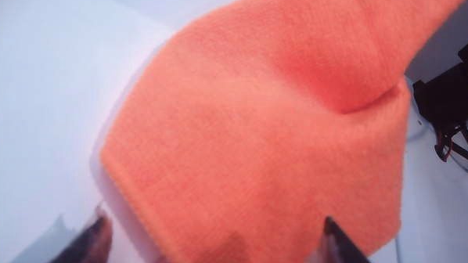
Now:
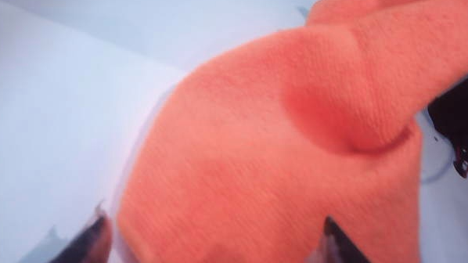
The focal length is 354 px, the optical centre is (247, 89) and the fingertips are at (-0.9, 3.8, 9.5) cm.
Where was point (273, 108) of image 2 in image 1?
[266, 65]
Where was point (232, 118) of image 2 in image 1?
[225, 74]
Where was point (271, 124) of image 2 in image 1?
[264, 81]
